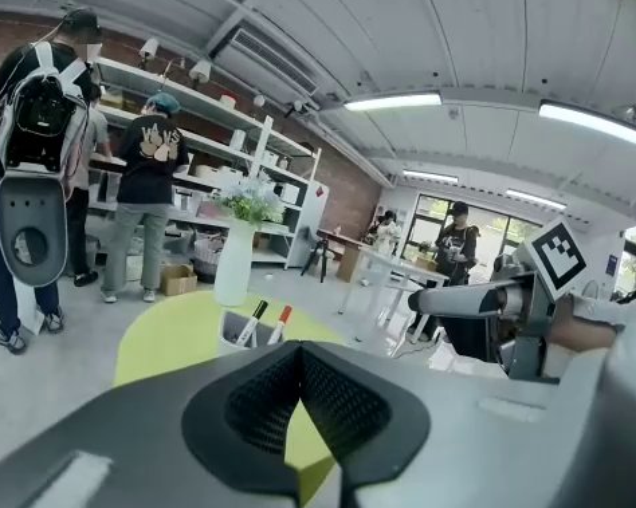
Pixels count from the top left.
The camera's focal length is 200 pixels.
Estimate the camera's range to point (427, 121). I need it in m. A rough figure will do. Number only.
2.49
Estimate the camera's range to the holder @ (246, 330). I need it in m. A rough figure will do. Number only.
0.32
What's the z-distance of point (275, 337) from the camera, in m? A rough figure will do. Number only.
0.34
